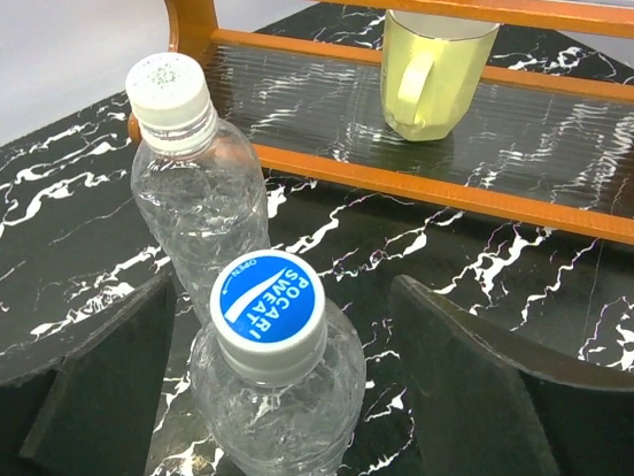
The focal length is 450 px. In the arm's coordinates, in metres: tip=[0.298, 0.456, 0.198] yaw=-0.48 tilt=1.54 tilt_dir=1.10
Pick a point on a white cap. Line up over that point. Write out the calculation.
White cap: pixel (268, 298)
Spot straight below the gripper: (299, 430)
Gap right in the image ≈ 0.000 m
Gap up in the image ≈ -0.021 m (measured parallel to the ground, though from here the point appears above the landing spot)
Image right, in the arm's axes = (cos(yaw), sin(yaw)) = (cos(-0.48), sin(-0.48)) = (0.887, -0.462)
Image up, in the arm's axes = (-sin(yaw), cos(yaw)) = (0.462, 0.887)
Move = gap right × image right + gap up × image up = 0.000 × (0.887, -0.462) + (-0.021) × (0.462, 0.887) = (-0.010, -0.019) m
Goal = tip + move = (0.298, 0.456) + (-0.010, -0.019) = (0.288, 0.437) m
Distance to move = √((-0.010)² + (-0.019)²) = 0.021 m
Lined up before the move (within 0.02 m)? 0.021 ≥ 0.02, so no
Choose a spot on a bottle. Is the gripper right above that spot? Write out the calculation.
Bottle: pixel (199, 189)
Spot straight below the gripper: (299, 430)
Gap right in the image ≈ -0.036 m
Gap up in the image ≈ 0.057 m
Image right, in the arm's axes = (cos(yaw), sin(yaw)) = (cos(-0.48), sin(-0.48)) = (0.887, -0.462)
Image up, in the arm's axes = (-sin(yaw), cos(yaw)) = (0.462, 0.887)
Move = gap right × image right + gap up × image up = -0.036 × (0.887, -0.462) + 0.057 × (0.462, 0.887) = (-0.006, 0.067) m
Goal = tip + move = (0.298, 0.456) + (-0.006, 0.067) = (0.292, 0.523) m
Distance to move = √((-0.006)² + 0.067²) = 0.067 m
Lined up (within 0.02 m)? 0.067 ≥ 0.02, so no
